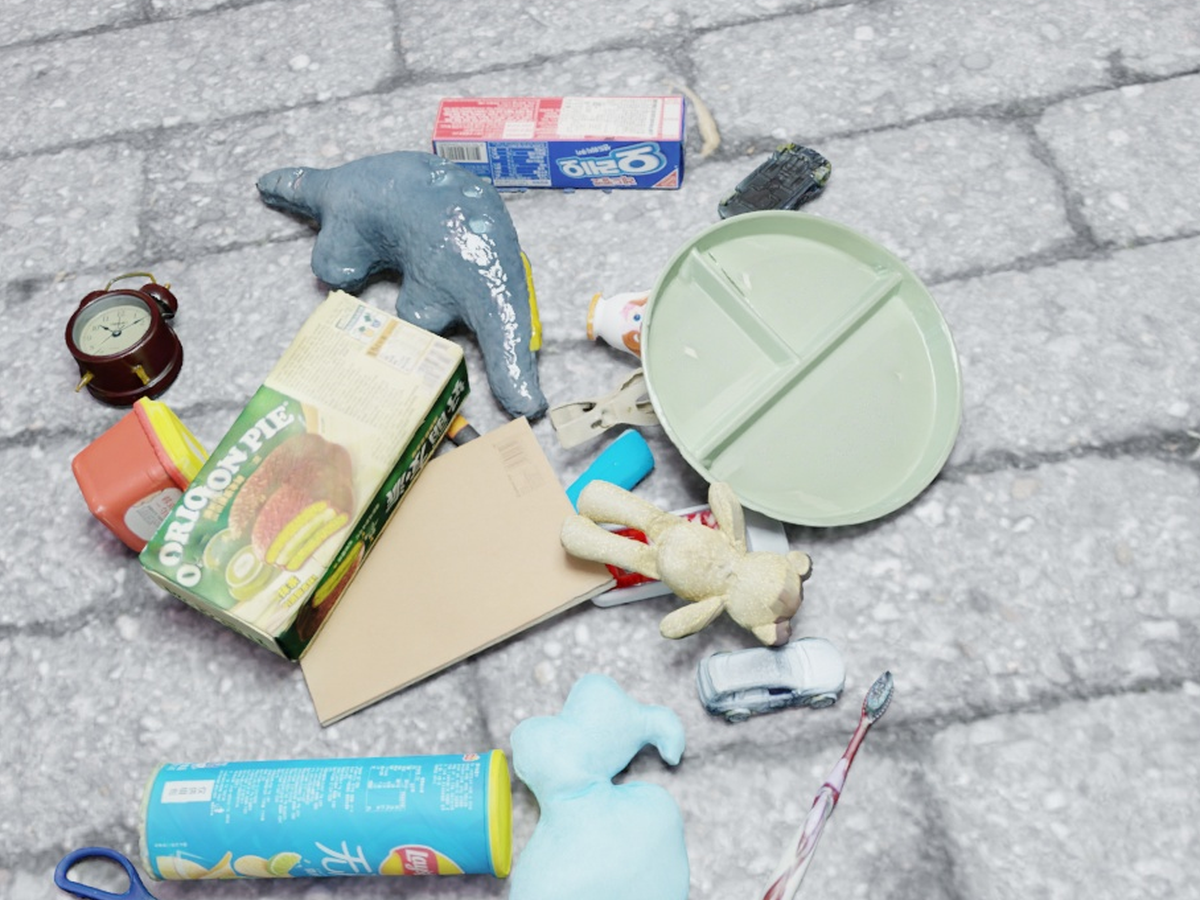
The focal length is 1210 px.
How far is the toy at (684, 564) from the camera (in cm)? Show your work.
Opposite edges: (593, 481), (782, 645)
True size across the view ≈ 15.7 cm
Size in pixels = √((782 - 593)² + (645 - 481)²) = 250 px
Depth = focal length × true size / size in pixels = 1210 × 15.7 / 250 = 76.0 cm
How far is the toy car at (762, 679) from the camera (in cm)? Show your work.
Opposite edges: (697, 691), (845, 667)
True size across the view ≈ 9.2 cm
Size in pixels = √((845 - 697)² + (691 - 667)²) = 150 px
Depth = focal length × true size / size in pixels = 1210 × 9.2 / 150 = 74.2 cm
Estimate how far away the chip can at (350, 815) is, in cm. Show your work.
Opposite edges: (141, 820), (510, 813)
True size across the view ≈ 21.8 cm
Size in pixels = √((510 - 141)² + (820 - 813)²) = 369 px
Depth = focal length × true size / size in pixels = 1210 × 21.8 / 369 = 71.5 cm
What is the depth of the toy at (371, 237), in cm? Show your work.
Opposite edges: (256, 187), (540, 388)
True size across the view ≈ 27.4 cm
Size in pixels = √((540 - 256)² + (388 - 187)²) = 348 px
Depth = focal length × true size / size in pixels = 1210 × 27.4 / 348 = 95.3 cm
